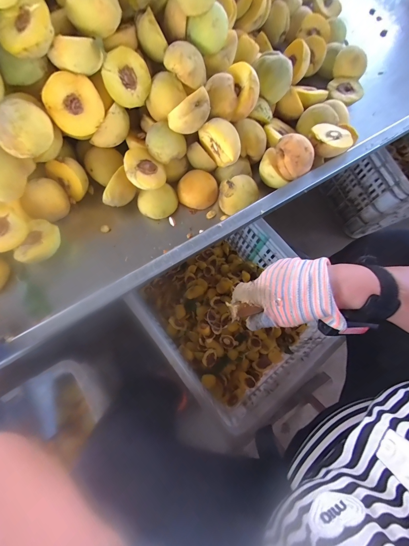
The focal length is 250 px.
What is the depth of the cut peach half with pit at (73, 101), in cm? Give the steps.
Edge pixels: (51, 74), (95, 131)
Real span ~ 10.0 cm
Span in the image = sqrt((95 - 51)**2 + (131 - 74)**2) = 72 px
Distance = focal length * real span / span in the image = 250 * 10.0 / 72 = 34.7 cm
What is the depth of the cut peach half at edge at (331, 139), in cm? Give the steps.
Edge pixels: (310, 139), (353, 139)
Real span ~ 7.0 cm
Span in the image = 353 - 310 = 43 px
Distance = focal length * real span / span in the image = 250 * 7.0 / 43 = 40.7 cm
